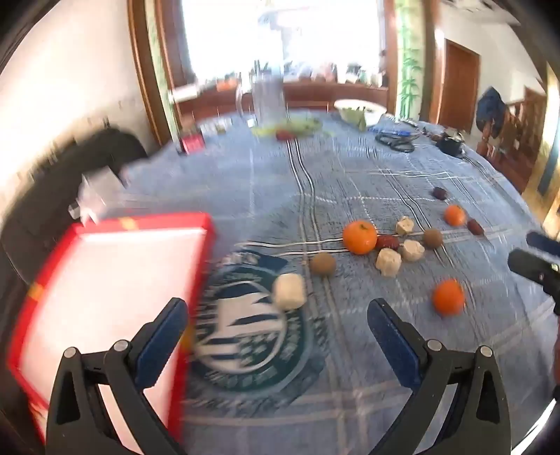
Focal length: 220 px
The depth of the spot at (x=120, y=120) minus the depth of the spot at (x=403, y=348) comes out to 97cm.
The depth of the spot at (x=311, y=316) minus the depth of the spot at (x=407, y=370) comes out to 11cm.
The depth of the spot at (x=234, y=106) minus the depth of the spot at (x=371, y=391) comes out to 83cm.
The spot at (x=337, y=412) has a depth from the camera of 11cm.
